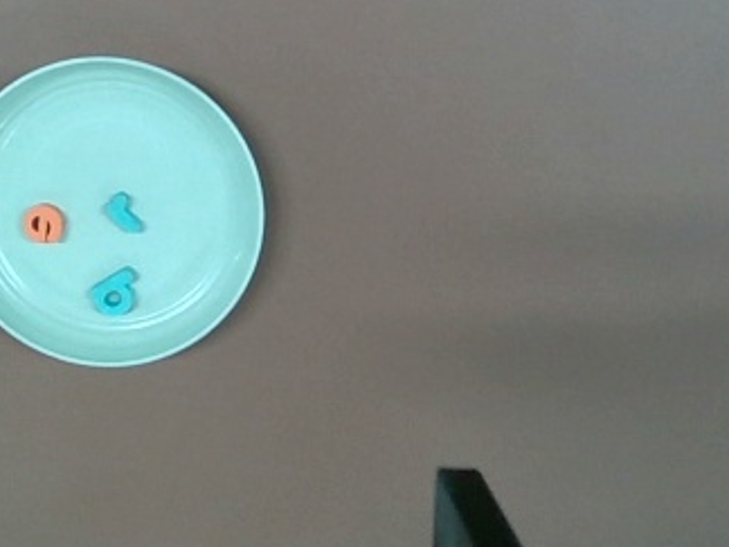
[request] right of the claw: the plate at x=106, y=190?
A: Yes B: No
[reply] B: No
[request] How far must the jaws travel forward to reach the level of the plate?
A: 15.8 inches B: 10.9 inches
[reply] A: 15.8 inches
